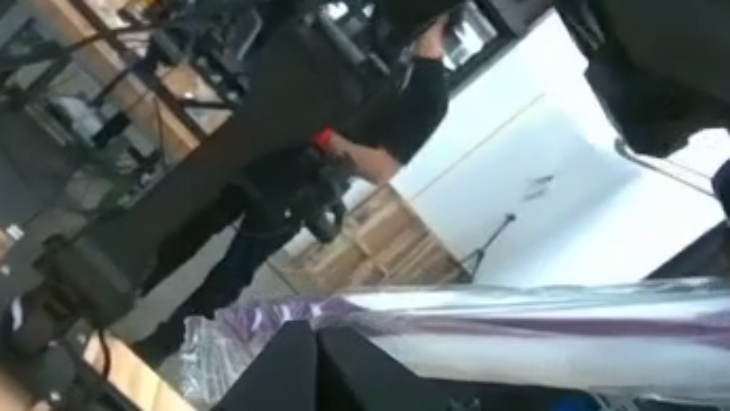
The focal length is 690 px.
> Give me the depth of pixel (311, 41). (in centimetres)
Maybe 48.3 cm.
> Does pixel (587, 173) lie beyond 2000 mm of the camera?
Yes.
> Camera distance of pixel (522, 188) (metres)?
I'd say 5.122 m.
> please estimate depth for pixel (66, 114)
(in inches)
It's about 110.6 in away.
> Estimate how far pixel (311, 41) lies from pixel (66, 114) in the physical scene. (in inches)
Somewhere around 104.6 in.
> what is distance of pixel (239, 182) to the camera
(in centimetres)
Somewhere near 53.4 cm.
